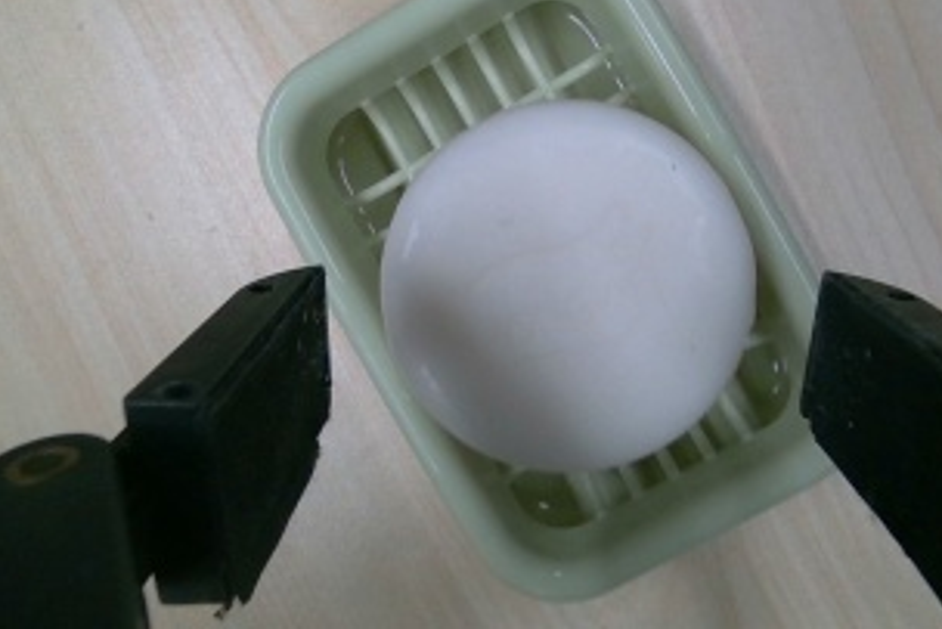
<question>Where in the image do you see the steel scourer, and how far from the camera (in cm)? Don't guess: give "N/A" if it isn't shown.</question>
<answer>N/A</answer>
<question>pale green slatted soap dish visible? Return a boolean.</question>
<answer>True</answer>
